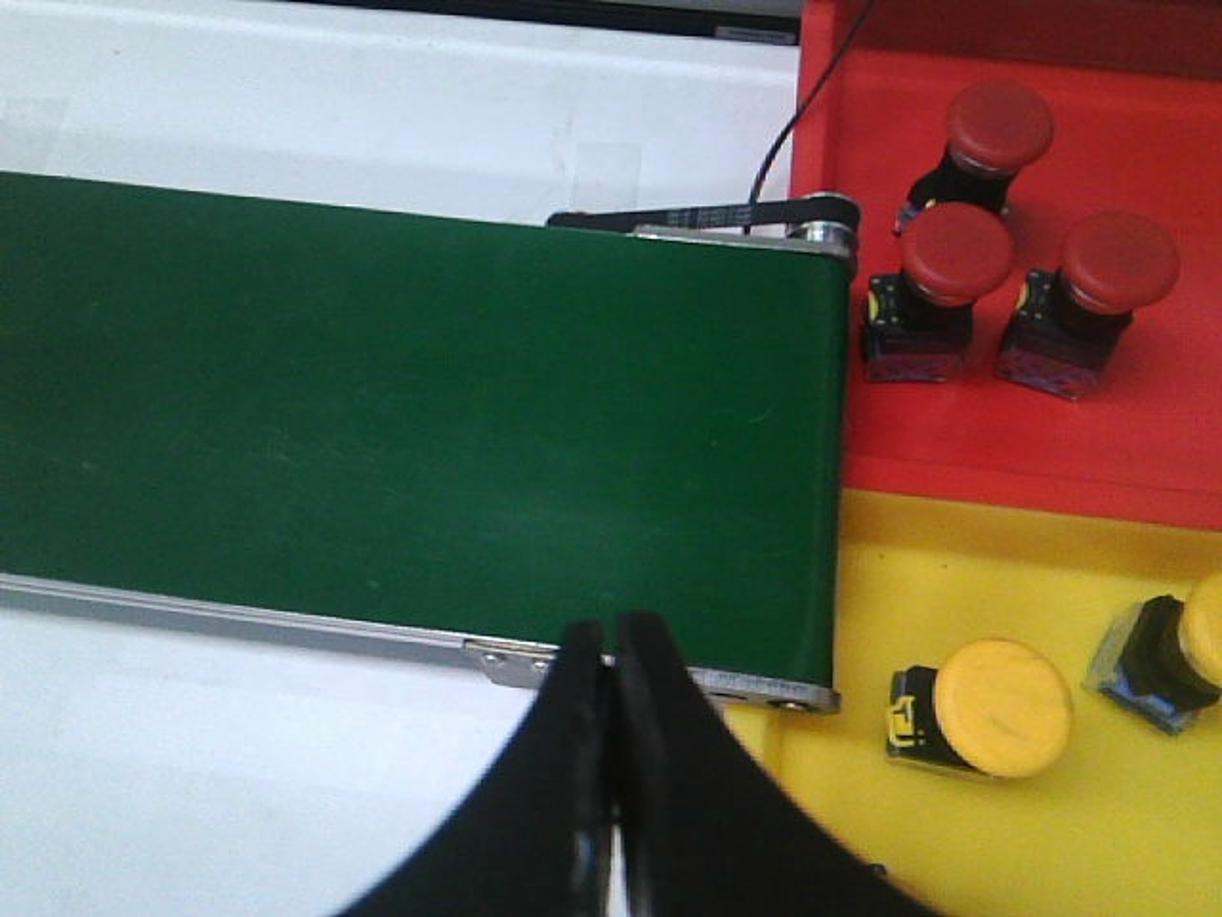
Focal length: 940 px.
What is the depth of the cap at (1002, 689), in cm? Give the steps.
Physical size ≈ 3.7 cm
Endpoints: (1002, 640), (1002, 776)
Size in pixels = 776 − 640 = 136 px
Depth = focal length × physical size / size in pixels = 940 × 3.7 / 136 = 25.6 cm
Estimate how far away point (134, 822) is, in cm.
33.1
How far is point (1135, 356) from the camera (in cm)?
38.7
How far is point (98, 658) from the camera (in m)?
0.355
